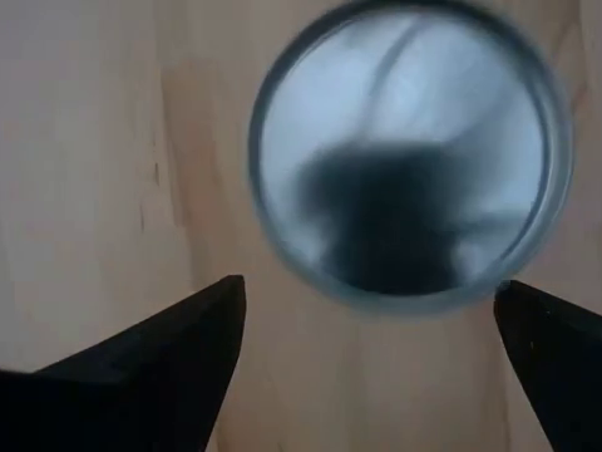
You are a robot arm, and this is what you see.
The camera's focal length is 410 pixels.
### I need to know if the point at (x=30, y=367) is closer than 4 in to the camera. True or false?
False.

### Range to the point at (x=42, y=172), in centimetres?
20.9 cm.

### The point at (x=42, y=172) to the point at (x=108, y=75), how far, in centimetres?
5.7 cm.

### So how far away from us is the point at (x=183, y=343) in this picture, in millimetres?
73 mm.

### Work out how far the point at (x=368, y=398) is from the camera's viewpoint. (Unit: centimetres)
19.0 cm.

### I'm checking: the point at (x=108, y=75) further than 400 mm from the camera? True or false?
False.

